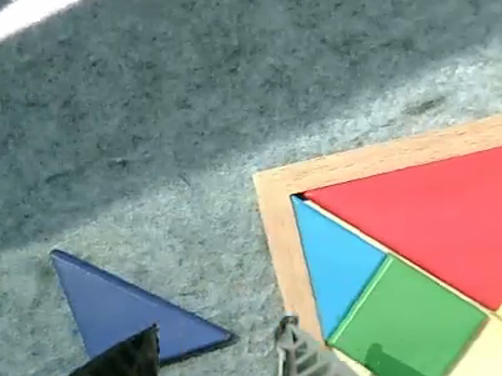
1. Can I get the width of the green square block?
The green square block: about 0.035 m.
